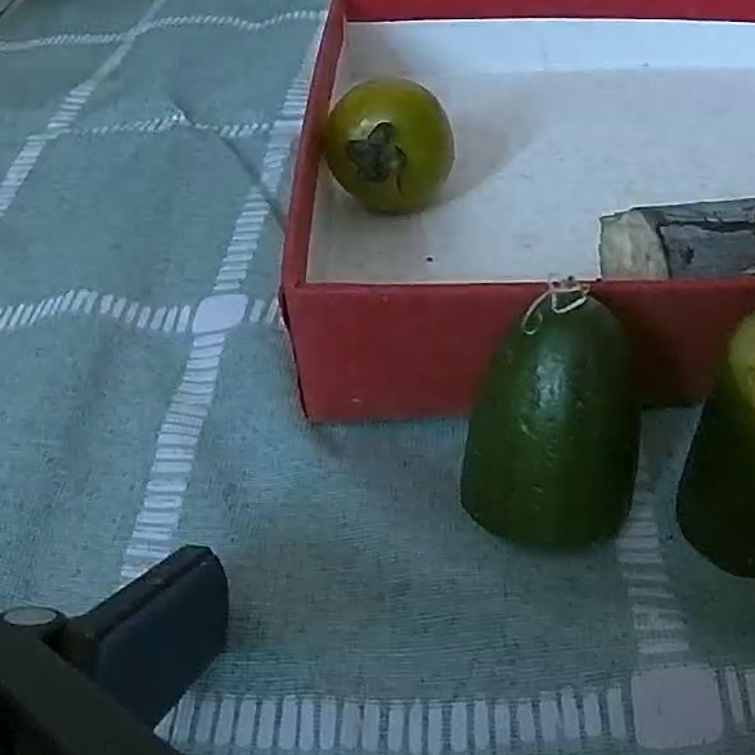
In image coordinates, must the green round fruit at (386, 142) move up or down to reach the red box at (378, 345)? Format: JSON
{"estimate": "down"}

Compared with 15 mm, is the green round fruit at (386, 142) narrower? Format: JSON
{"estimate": false}

